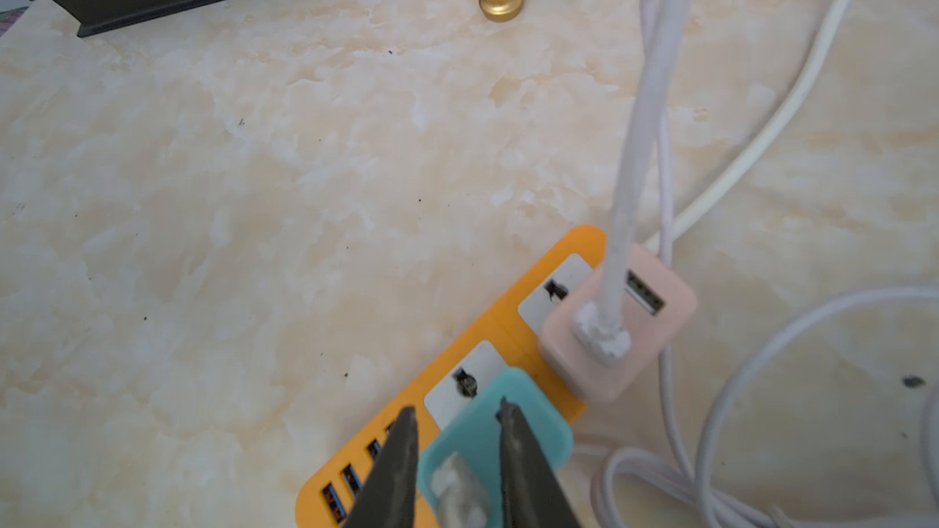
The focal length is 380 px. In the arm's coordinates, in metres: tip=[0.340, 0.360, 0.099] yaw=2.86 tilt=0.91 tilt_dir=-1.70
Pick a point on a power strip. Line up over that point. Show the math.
Power strip: at (496, 345)
Spot straight below the gripper: (463, 432)
Offset right in the picture ≈ 0.004 m
Offset up in the picture ≈ 0.024 m
Picture right, in the arm's axes = (cos(yaw), sin(yaw)) = (cos(2.86), sin(2.86)) = (-0.961, 0.278)
Picture up, in the arm's axes = (-sin(yaw), cos(yaw)) = (-0.278, -0.961)
Move = offset right × picture right + offset up × picture up = 0.004 × (-0.961, 0.278) + 0.024 × (-0.278, -0.961) = (-0.011, -0.022) m
New position = tip + move = (0.340, 0.360) + (-0.011, -0.022) = (0.329, 0.338) m
Distance to move = √((-0.011)² + (-0.022)²) = 0.025 m
Lined up before the move (within 0.02 m)? 0.025 ≥ 0.02, so no
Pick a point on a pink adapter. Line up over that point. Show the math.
Pink adapter: at (660, 302)
Spot straight below the gripper: (463, 432)
Offset right in the picture ≈ 0.054 m
Offset up in the picture ≈ 0.029 m
Picture right, in the arm's axes = (cos(yaw), sin(yaw)) = (cos(2.86), sin(2.86)) = (-0.961, 0.278)
Picture up, in the arm's axes = (-sin(yaw), cos(yaw)) = (-0.278, -0.961)
Move = offset right × picture right + offset up × picture up = 0.054 × (-0.961, 0.278) + 0.029 × (-0.278, -0.961) = (-0.060, -0.013) m
New position = tip + move = (0.340, 0.360) + (-0.060, -0.013) = (0.280, 0.347) m
Distance to move = √((-0.060)² + (-0.013)²) = 0.061 m
Lined up before the move (within 0.02 m)? 0.061 ≥ 0.02, so no
